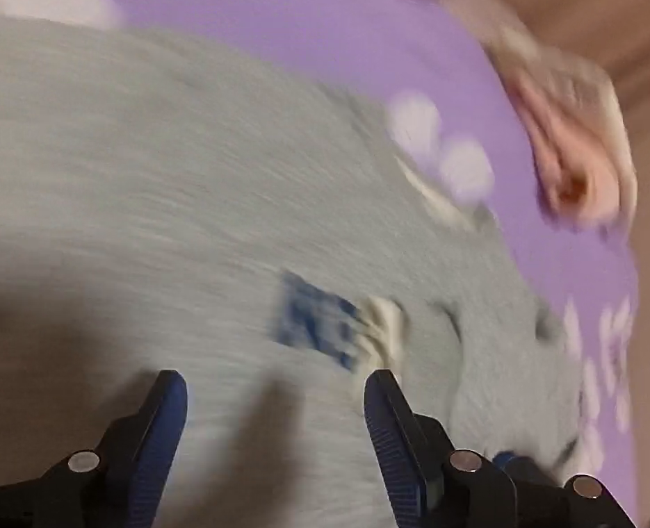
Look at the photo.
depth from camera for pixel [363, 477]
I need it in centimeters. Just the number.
16
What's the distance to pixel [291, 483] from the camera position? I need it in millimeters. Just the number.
141
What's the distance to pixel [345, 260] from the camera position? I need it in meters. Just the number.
0.22
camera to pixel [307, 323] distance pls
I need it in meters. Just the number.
0.18
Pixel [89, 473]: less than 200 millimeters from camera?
yes
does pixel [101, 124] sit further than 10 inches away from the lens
no
